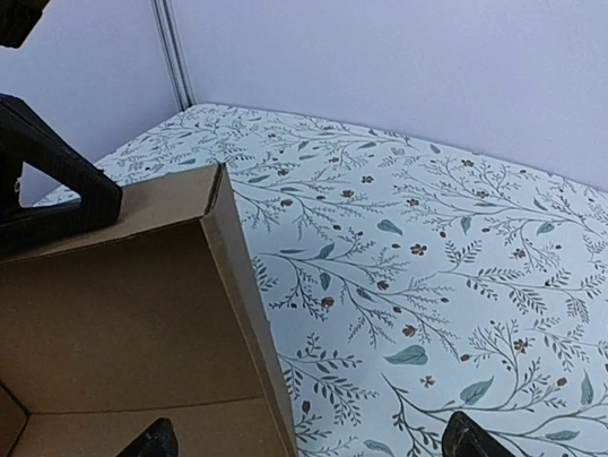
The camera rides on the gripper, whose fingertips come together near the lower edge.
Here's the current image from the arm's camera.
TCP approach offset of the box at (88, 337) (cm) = 11.5
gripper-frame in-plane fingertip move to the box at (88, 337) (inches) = 5.7 left and 2.6 down
